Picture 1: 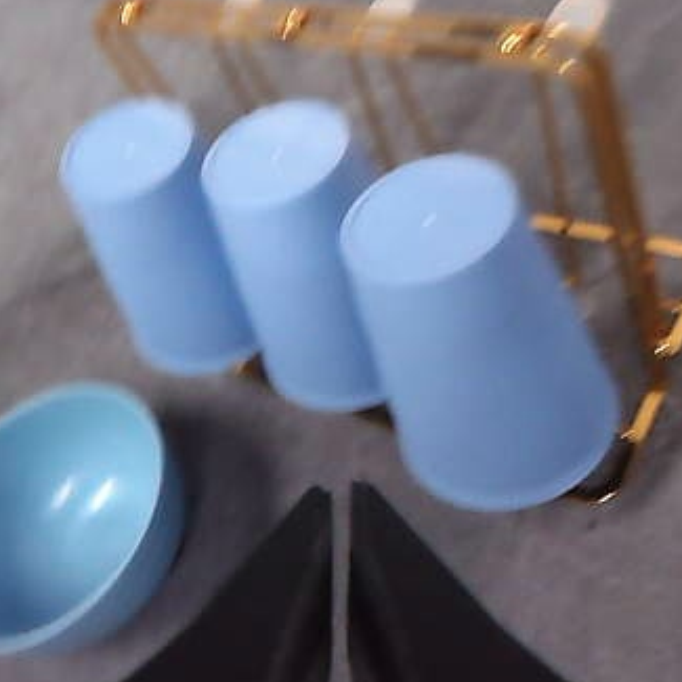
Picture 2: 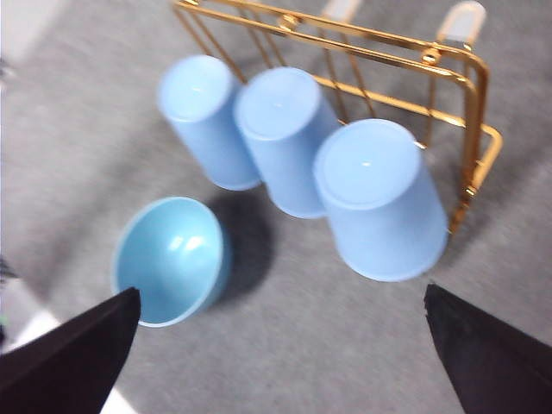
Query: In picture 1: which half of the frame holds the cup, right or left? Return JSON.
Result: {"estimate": "right"}
